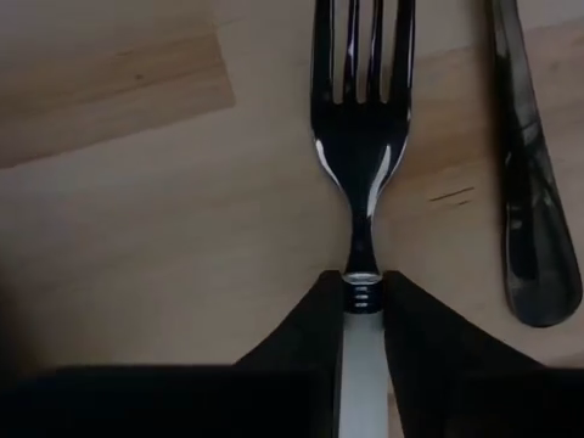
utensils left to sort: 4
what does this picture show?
a fork with a pale handle sits between dark gripper fingers over a wooden surface, with another metal utensil off to the right.
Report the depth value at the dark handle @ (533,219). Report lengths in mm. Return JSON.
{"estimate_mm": 89}
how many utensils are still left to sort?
4 utensils
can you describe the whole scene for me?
it's a dim view looking down at a light wooden surface made of joined strips. a shiny fork points toward the top of the photo, with its pale handle between two dark gripper fingers. part of another shiny metal utensil lies to the right.
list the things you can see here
fork, another metal utensil, gripper fingers, wooden surface
